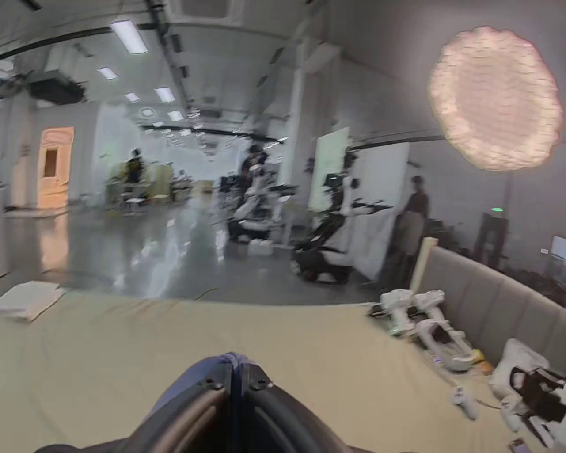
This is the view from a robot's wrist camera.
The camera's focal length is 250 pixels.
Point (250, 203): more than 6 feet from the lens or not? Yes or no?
yes

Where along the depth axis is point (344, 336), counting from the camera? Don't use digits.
three feet

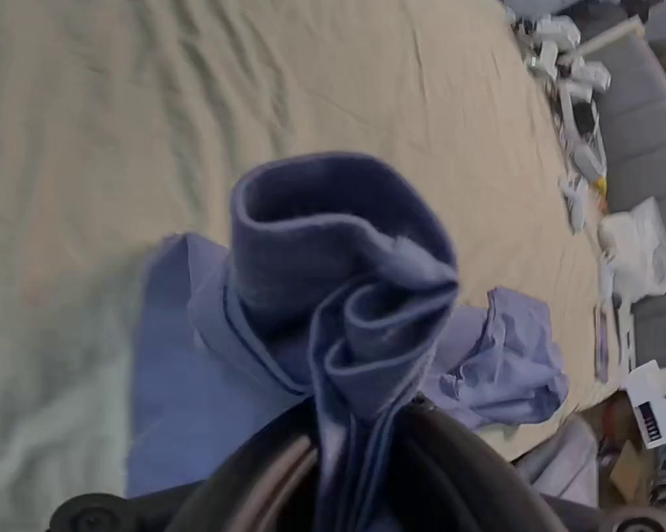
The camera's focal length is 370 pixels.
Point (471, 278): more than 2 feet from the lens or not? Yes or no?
no

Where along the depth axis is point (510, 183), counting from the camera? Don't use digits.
two feet

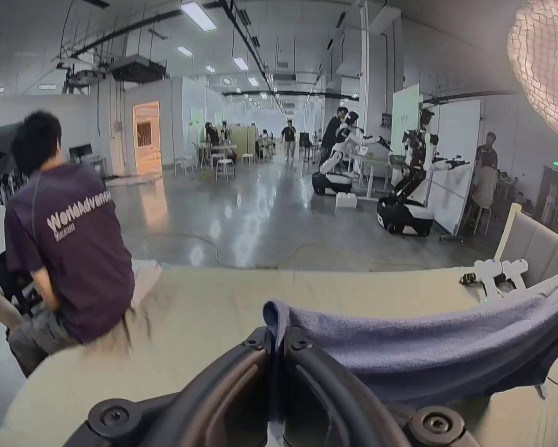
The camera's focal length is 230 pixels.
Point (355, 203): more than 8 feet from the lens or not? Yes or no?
yes

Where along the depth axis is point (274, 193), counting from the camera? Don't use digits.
thirteen feet

